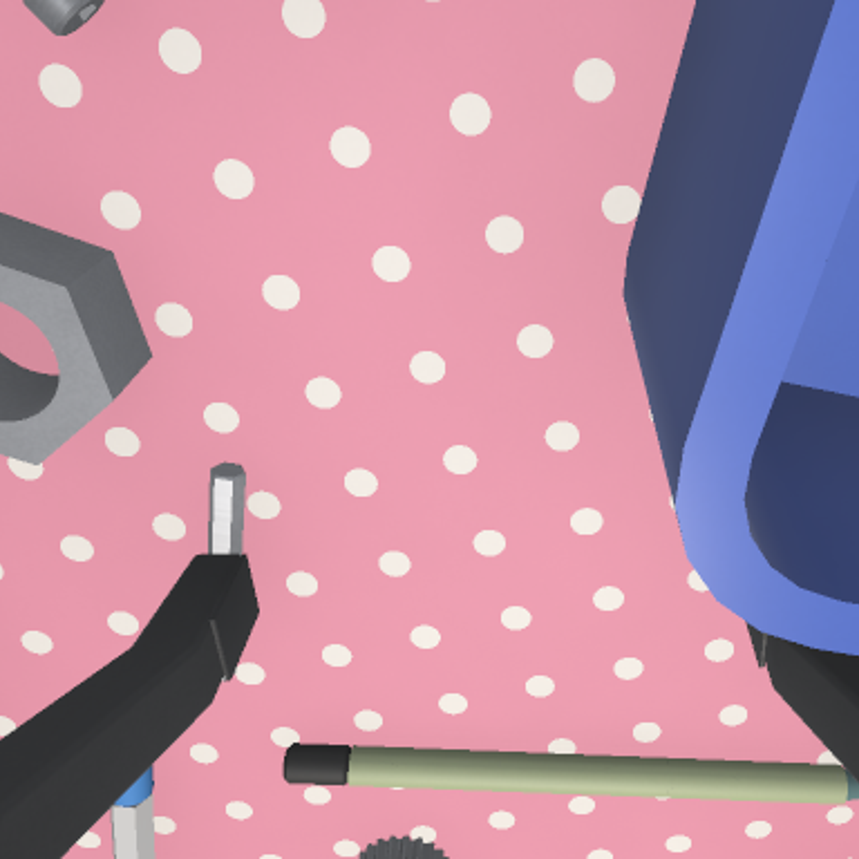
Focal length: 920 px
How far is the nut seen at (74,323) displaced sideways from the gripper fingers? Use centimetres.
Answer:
Approximately 6.0 cm left.
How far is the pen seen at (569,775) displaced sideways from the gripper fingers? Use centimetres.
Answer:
Approximately 1.4 cm right.
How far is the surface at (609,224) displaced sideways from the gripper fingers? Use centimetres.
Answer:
Approximately 1.9 cm right.
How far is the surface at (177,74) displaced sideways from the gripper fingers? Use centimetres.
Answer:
Approximately 4.5 cm left.
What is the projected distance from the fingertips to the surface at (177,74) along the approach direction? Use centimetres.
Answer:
The surface at (177,74) is 0.5 cm ahead.
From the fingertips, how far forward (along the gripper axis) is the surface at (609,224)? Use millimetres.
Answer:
It's 6 mm.
